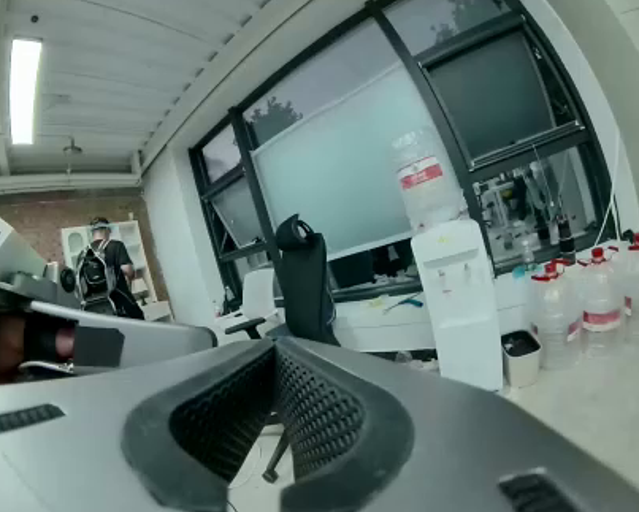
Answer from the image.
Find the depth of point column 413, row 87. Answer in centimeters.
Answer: Around 144.2 centimeters.
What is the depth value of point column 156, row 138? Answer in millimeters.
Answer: Close to 2390 millimeters.
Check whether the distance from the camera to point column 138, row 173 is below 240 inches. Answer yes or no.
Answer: yes
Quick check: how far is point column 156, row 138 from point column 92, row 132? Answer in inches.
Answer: It's about 31.8 inches.
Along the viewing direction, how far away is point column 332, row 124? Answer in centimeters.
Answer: The depth is 179.2 centimeters.
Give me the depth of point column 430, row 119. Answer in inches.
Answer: About 57.4 inches.
